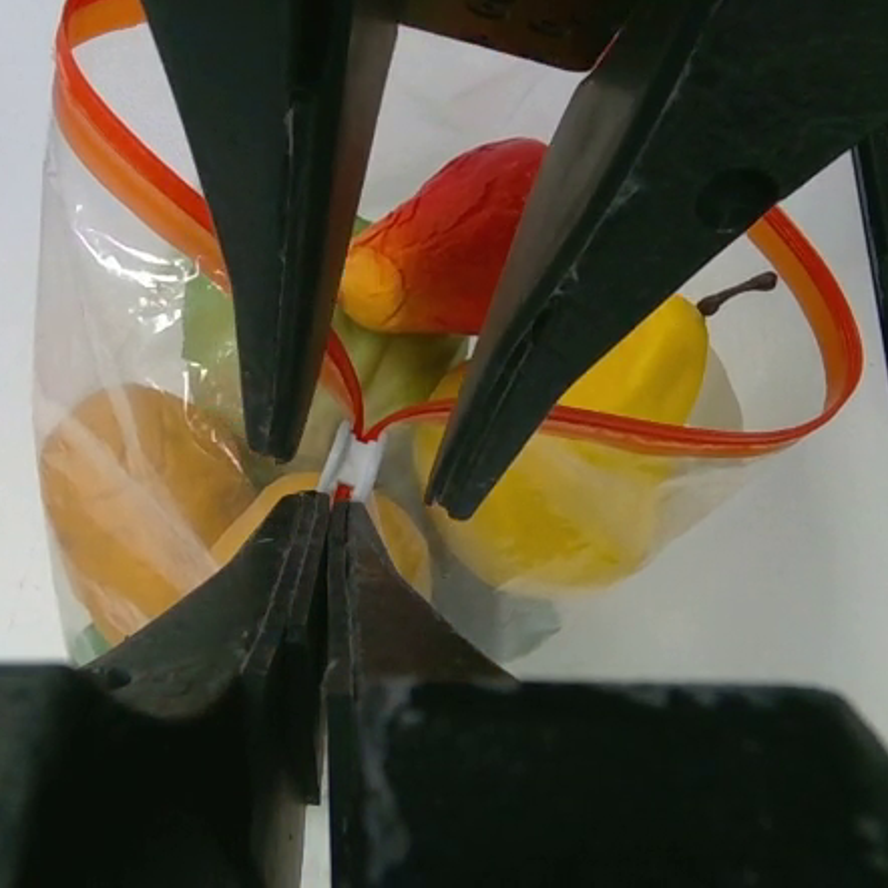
To grasp the red-orange pear-shaped toy fruit, the jaws have to slide right.
To be level with the red-orange pear-shaped toy fruit, the gripper must still advance eighty-eight millimetres.
